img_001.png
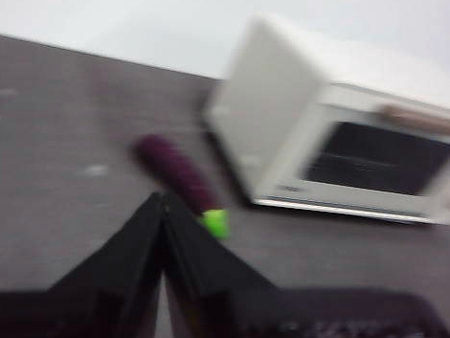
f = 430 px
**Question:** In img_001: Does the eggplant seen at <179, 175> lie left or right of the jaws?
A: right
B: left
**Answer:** A

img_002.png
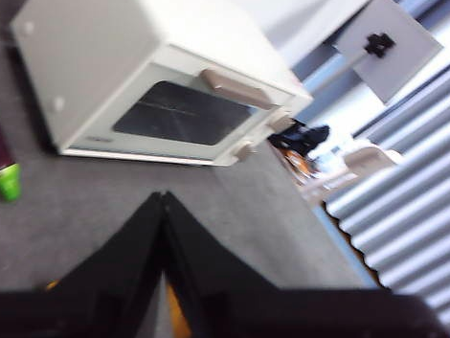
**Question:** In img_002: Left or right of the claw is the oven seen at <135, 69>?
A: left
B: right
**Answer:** A

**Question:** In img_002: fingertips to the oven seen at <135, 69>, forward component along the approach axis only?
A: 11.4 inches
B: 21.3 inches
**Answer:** A

